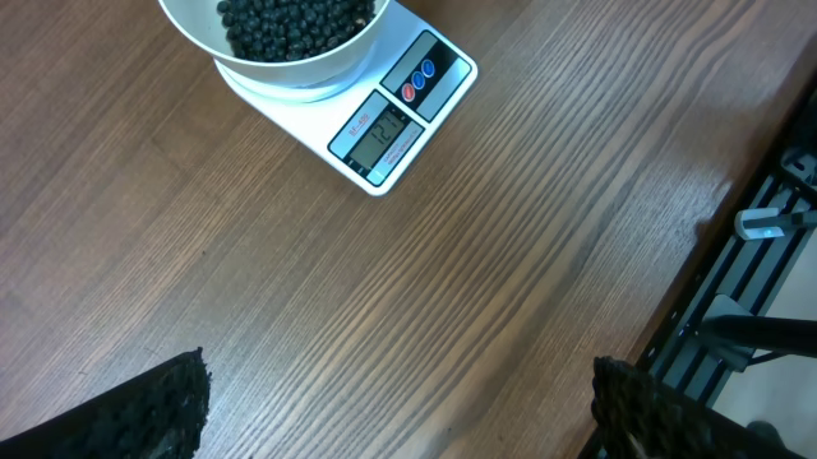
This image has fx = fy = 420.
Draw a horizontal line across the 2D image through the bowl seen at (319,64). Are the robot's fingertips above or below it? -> Below
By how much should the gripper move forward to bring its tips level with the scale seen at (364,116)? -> 27.9 centimetres
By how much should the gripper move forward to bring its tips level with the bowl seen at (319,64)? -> 22.4 centimetres
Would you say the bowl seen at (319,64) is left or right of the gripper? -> Left
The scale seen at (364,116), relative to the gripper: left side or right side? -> Left
